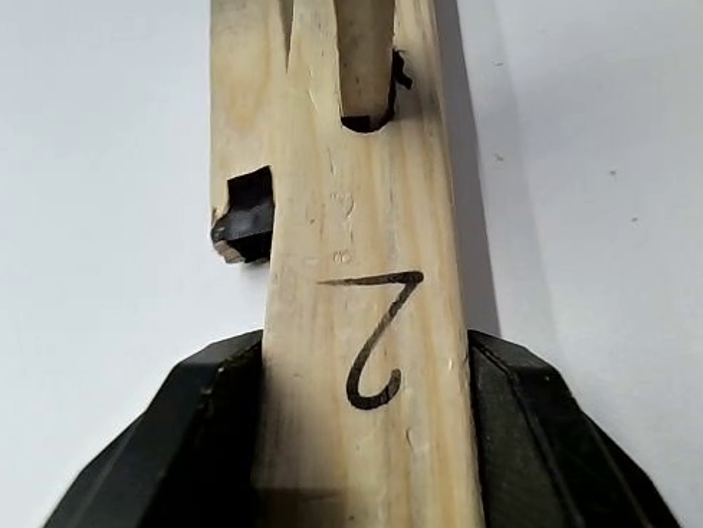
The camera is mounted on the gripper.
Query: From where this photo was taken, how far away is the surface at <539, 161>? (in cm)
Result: The camera is 11.0 cm from the surface at <539, 161>.
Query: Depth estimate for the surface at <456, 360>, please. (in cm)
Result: Around 7.8 cm.
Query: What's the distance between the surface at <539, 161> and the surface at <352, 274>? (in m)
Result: I'd say 0.058 m.
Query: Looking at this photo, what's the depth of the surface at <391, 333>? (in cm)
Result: Close to 8.3 cm.
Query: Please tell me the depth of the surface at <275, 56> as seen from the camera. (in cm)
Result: I'd say 14.1 cm.
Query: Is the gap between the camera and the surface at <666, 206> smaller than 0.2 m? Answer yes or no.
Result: Yes.
